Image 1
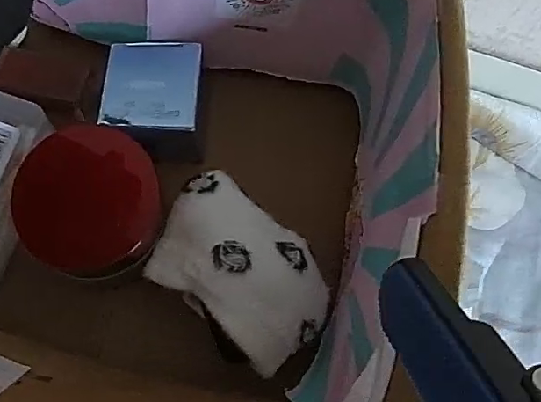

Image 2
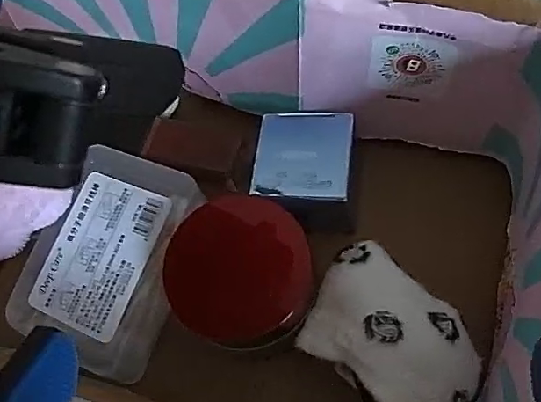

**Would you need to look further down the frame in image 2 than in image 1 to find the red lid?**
yes

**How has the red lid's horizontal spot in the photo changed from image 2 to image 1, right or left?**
left

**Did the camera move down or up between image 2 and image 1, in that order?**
down

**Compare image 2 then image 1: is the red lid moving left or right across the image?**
left

